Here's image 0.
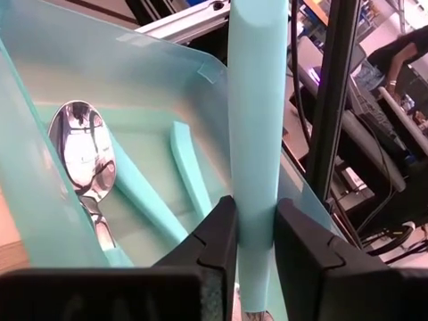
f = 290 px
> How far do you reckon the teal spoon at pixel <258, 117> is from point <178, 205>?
6.0 in
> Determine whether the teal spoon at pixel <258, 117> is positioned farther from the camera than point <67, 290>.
Yes
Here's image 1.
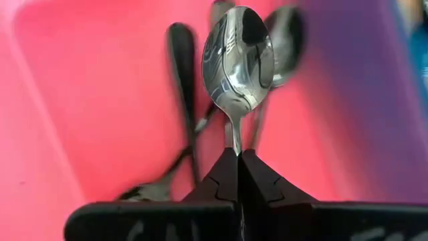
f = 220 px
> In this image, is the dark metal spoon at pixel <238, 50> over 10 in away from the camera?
No
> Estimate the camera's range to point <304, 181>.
6.6 in
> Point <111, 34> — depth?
5.4 in
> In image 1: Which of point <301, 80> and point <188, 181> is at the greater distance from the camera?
Point <301, 80>
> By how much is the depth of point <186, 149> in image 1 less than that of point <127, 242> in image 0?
1.2 in
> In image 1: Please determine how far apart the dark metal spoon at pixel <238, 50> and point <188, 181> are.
3.5 in
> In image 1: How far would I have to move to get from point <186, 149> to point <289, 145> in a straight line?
3.1 in
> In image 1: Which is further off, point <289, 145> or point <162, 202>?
Point <289, 145>
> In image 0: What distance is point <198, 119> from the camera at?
11.2 in
